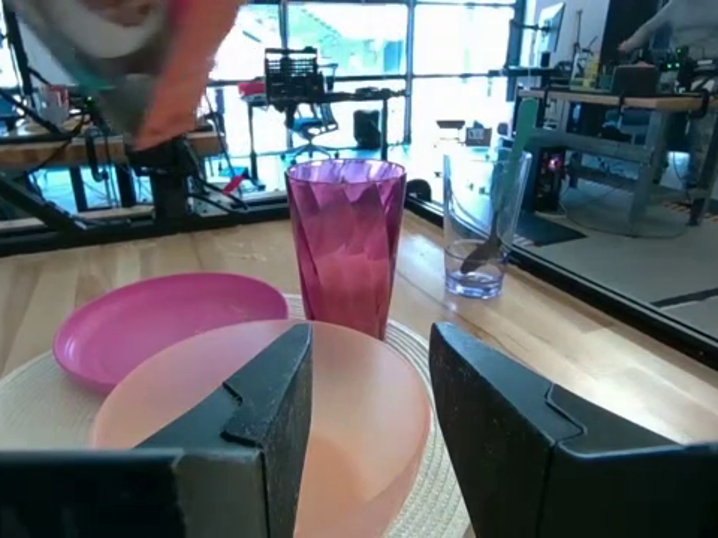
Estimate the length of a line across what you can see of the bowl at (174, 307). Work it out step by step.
Physical span ≈ 19.4 cm
Edges: (58, 362), (257, 280)
Span in pixels = sqrt((257 - 58)^2 + (362 - 280)^2) = 215 px
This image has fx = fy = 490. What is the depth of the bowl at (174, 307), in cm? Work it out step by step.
Depth = focal length * physical span / span in pixels = 490 * 19.4 / 215 = 44.2 cm
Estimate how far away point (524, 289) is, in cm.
52.9
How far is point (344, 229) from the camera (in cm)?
33.4
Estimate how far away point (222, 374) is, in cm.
31.2
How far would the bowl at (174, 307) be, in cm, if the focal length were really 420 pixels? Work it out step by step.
Depth = focal length * physical span / span in pixels = 420 * 19.4 / 215 = 37.9 cm
